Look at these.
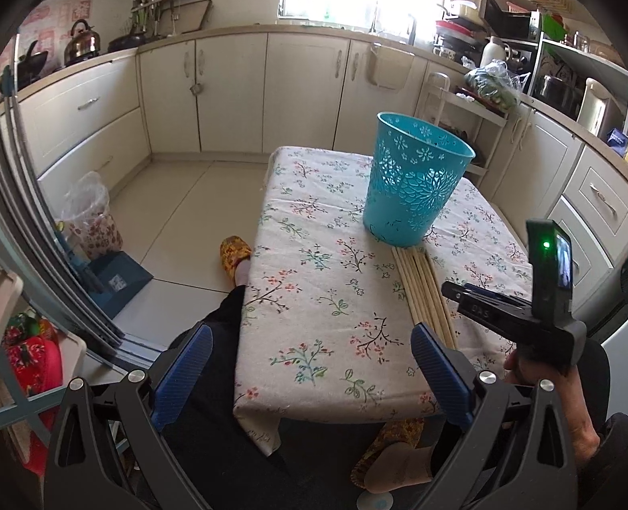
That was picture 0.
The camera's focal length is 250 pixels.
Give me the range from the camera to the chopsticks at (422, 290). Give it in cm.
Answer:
approximately 28.3 cm
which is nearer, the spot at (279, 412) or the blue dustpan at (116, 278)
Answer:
the spot at (279, 412)
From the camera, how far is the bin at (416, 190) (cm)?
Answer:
approximately 26.5 cm
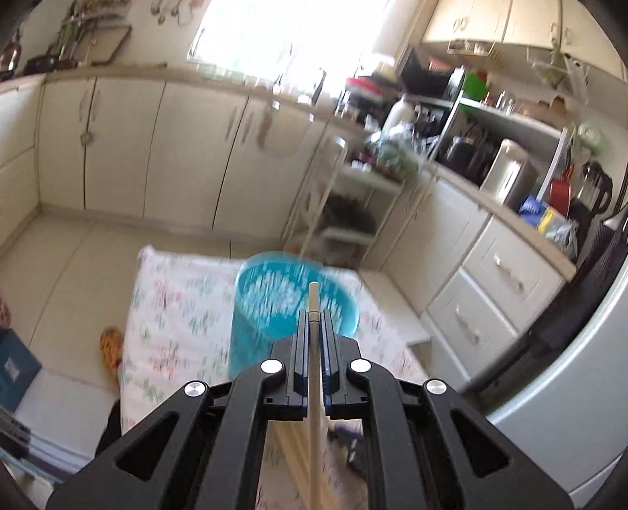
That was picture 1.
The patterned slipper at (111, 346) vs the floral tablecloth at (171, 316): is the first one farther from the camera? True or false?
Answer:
true
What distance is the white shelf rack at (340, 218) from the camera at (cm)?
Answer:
approximately 112.6 cm
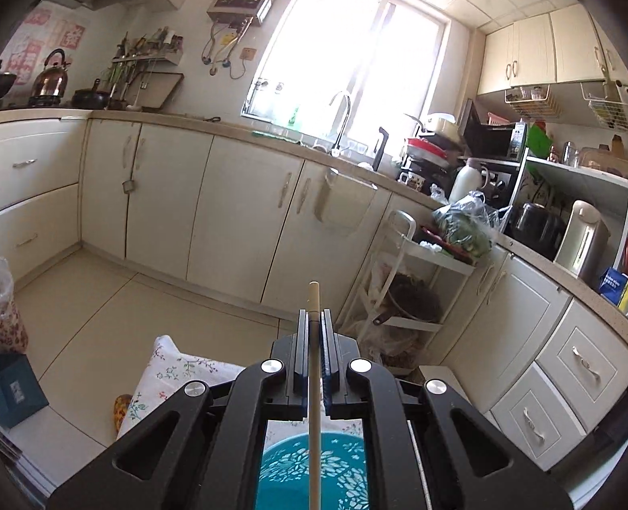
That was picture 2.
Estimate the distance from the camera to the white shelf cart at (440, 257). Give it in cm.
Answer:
approximately 76.2 cm
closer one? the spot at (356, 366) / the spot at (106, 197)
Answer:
the spot at (356, 366)
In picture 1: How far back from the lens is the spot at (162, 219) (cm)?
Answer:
approximately 104.1 cm
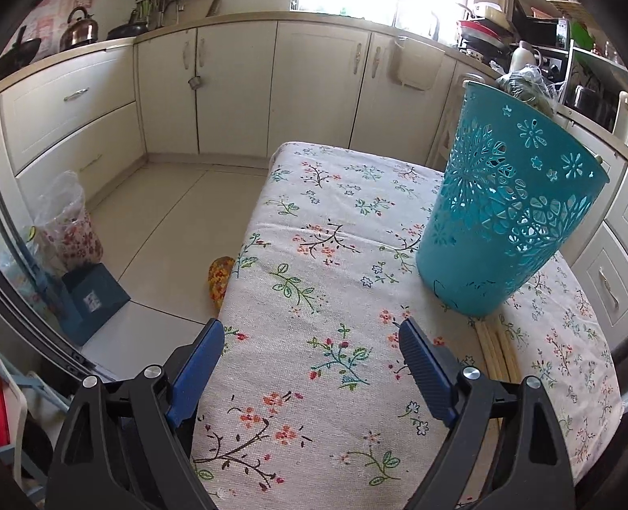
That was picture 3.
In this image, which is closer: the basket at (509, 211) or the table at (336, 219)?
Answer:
the basket
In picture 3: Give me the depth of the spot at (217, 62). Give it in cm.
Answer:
approximately 75.7 cm
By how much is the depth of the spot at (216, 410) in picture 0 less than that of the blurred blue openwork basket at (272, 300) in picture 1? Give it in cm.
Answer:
12.1 cm
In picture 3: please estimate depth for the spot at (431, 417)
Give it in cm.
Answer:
approximately 11.2 cm
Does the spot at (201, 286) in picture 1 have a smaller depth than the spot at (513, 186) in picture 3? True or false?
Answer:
false
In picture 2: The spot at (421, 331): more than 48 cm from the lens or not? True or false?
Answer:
true
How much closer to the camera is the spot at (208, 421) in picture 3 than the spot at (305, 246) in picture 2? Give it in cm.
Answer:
90.8 cm
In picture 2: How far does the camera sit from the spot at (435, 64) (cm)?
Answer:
approximately 120.1 cm
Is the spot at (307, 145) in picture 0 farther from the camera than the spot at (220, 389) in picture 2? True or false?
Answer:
true
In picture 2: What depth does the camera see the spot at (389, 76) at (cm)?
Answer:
approximately 126.2 cm
